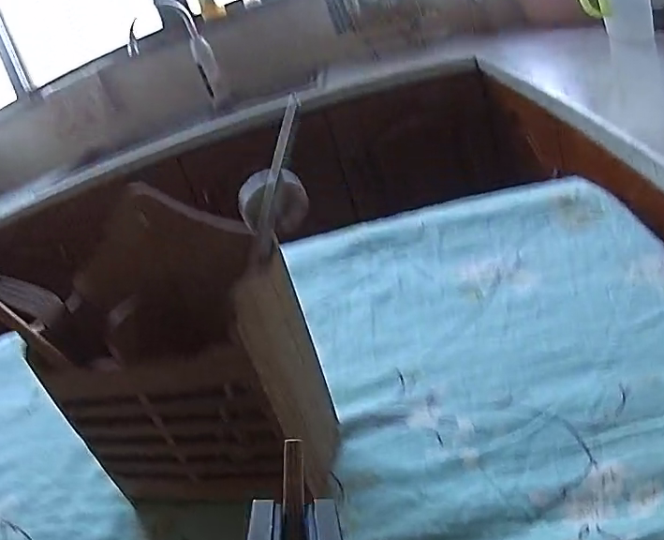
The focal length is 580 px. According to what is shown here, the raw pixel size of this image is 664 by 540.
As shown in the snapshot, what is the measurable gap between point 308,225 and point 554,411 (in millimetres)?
1092

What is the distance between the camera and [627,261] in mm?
438

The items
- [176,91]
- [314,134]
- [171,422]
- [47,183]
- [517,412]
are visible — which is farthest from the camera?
[176,91]

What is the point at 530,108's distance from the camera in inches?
35.35

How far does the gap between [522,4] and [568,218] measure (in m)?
1.177

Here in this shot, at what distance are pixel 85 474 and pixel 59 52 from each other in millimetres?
1960

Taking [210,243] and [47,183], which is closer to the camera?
[210,243]

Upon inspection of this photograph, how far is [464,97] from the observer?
1221 mm

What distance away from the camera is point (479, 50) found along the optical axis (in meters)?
1.241

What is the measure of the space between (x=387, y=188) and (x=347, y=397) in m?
0.988

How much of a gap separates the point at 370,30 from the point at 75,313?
141.4cm

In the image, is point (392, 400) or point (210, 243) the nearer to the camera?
point (210, 243)

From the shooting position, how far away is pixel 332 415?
34.5 centimetres

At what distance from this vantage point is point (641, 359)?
33.5 cm

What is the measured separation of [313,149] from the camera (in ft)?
4.253

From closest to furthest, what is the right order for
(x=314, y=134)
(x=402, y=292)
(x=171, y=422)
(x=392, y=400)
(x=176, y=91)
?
1. (x=171, y=422)
2. (x=392, y=400)
3. (x=402, y=292)
4. (x=314, y=134)
5. (x=176, y=91)

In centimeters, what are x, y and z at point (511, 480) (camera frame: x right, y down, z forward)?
(9.9, 10.9, 28.6)

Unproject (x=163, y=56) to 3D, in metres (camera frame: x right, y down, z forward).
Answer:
(-0.515, -0.695, 1.701)

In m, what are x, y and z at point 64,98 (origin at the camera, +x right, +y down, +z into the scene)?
(-0.883, -0.612, 1.754)

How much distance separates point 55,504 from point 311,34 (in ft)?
5.127

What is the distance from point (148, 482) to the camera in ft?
1.093

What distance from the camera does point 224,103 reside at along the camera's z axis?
158.1 cm

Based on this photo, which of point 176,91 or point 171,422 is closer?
point 171,422
